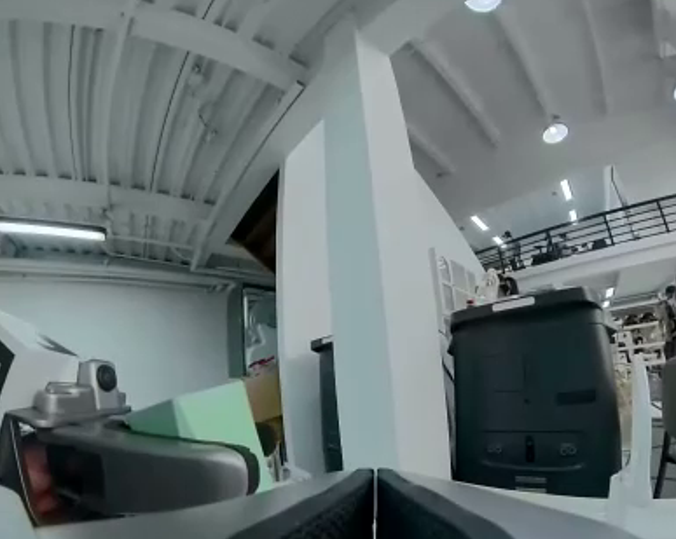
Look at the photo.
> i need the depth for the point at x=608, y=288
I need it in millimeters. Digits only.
3952
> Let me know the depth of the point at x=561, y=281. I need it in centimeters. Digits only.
437.3
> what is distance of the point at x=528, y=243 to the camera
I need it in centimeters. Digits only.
513.1
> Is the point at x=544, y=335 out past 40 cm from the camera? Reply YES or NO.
YES
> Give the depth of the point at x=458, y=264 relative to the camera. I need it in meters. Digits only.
2.594
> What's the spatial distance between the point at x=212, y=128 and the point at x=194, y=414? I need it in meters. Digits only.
2.276
